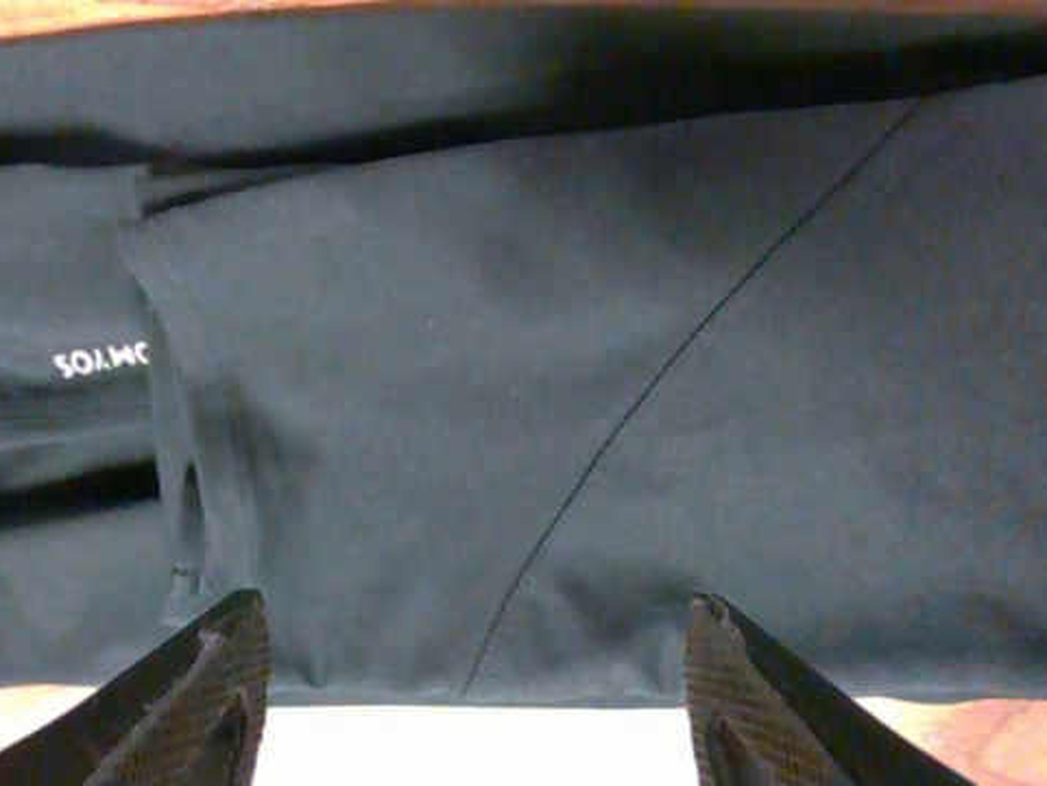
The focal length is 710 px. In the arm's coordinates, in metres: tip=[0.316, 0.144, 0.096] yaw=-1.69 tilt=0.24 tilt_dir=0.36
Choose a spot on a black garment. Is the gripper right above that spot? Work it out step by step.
Black garment: at (742, 352)
Going straight down, the gripper lands at: (523, 431)
Offset right in the picture ≈ 0.059 m
Offset up in the picture ≈ 0.024 m
Picture right, in the arm's axes = (cos(yaw), sin(yaw)) = (cos(-1.69), sin(-1.69)) = (-0.119, -0.993)
Picture up, in the arm's axes = (-sin(yaw), cos(yaw)) = (0.993, -0.119)
Move = offset right × picture right + offset up × picture up = 0.059 × (-0.119, -0.993) + 0.024 × (0.993, -0.119) = (0.017, -0.061) m
Goal = tip + move = (0.316, 0.144) + (0.017, -0.061) = (0.333, 0.083) m
Length of the move = √(0.017² + (-0.061)²) = 0.063 m
Lined up (within 0.02 m)? 0.063 ≥ 0.02, so no
